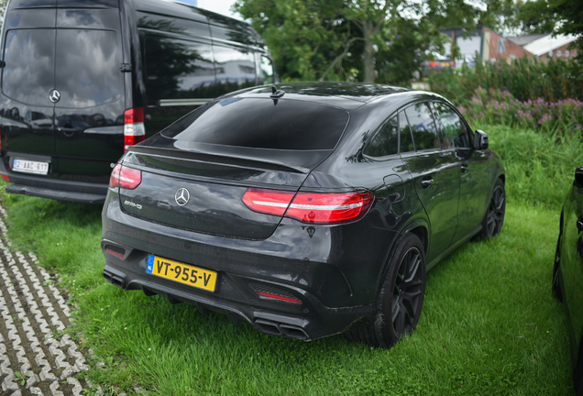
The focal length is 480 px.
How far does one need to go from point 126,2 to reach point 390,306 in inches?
154

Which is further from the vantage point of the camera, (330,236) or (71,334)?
(71,334)

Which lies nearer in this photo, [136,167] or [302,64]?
[136,167]

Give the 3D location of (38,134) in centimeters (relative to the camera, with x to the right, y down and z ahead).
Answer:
(-266, -67, 504)

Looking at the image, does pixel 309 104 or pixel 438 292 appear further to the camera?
pixel 438 292

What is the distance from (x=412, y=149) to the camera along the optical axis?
10.9 feet

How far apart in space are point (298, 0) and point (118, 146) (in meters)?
12.4

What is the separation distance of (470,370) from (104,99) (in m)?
4.06

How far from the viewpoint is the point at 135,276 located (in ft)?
9.25

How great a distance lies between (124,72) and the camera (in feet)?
15.6

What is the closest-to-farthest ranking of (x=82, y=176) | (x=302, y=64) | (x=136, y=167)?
1. (x=136, y=167)
2. (x=82, y=176)
3. (x=302, y=64)

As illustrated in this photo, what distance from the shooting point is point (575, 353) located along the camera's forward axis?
2311mm

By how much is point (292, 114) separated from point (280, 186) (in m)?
0.77

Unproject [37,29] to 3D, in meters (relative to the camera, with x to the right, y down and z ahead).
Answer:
(-2.68, -1.77, 5.06)

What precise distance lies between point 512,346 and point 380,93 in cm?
186

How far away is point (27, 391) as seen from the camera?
2609 mm

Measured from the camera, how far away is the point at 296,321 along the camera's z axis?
2.40m

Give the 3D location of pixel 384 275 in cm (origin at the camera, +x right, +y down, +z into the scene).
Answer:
(53, 44, 275)

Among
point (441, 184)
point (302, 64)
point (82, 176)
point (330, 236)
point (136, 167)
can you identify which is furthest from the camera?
point (302, 64)

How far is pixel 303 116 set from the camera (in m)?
2.96

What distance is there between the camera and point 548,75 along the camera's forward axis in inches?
393

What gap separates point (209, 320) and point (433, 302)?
5.48 ft

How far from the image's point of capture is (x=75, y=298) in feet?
12.1
